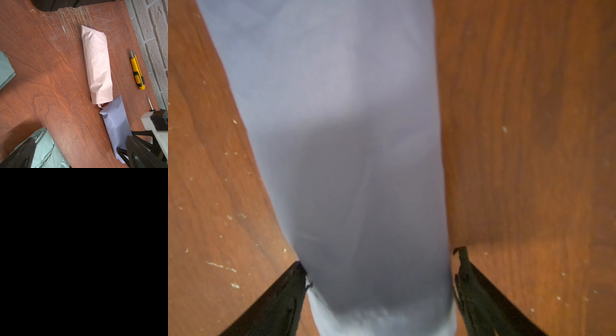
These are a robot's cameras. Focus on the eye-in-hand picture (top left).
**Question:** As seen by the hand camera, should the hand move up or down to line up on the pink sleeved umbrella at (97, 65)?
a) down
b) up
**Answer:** b

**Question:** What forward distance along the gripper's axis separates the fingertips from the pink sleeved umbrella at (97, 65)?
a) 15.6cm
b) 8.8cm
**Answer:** a

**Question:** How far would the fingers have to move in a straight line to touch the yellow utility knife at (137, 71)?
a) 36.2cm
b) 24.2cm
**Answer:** a

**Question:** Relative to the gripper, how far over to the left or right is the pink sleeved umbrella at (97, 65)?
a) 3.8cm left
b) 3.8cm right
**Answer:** b

